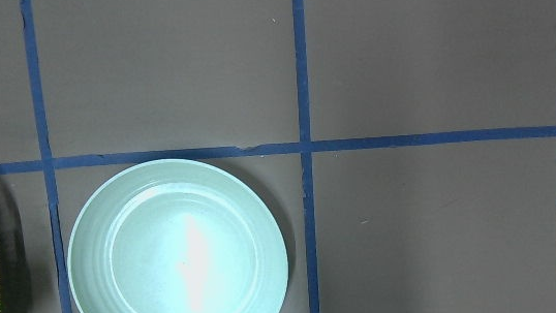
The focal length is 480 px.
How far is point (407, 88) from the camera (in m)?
0.434
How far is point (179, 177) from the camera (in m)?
0.435
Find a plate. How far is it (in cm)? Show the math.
Location: (174, 242)
Opposite edges: (69, 248), (286, 279)
Apparent size = sqrt((286 - 69)^2 + (279 - 248)^2) = 219 px
True size: about 19.8 cm
Distance = focal length * true size / apparent size = 480 * 19.8 / 219 = 43.4 cm
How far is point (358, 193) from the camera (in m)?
0.449
